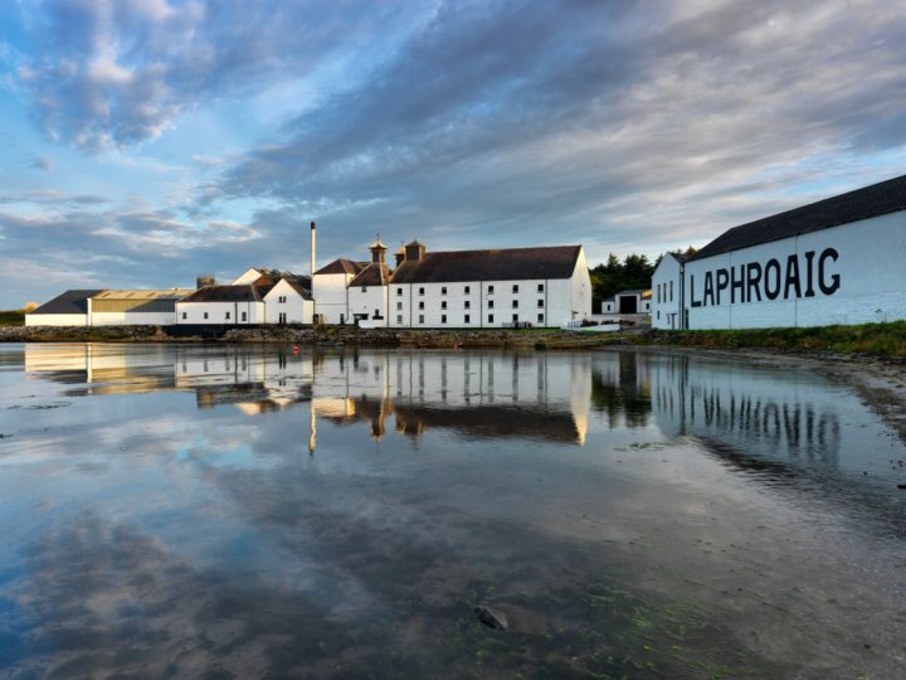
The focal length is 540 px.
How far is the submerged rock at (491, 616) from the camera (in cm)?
430.5
